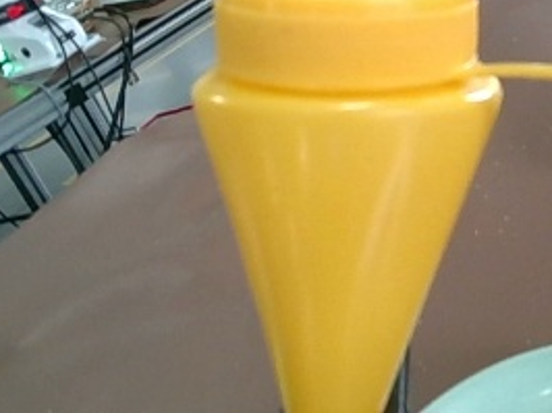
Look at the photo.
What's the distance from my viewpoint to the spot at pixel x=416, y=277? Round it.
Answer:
Close to 12 cm.
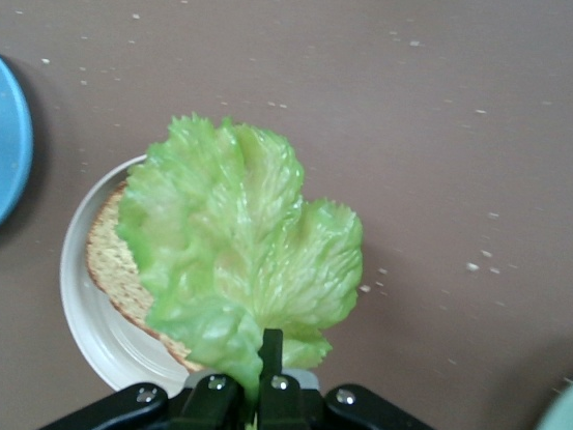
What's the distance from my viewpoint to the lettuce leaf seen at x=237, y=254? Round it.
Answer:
Close to 14 cm.
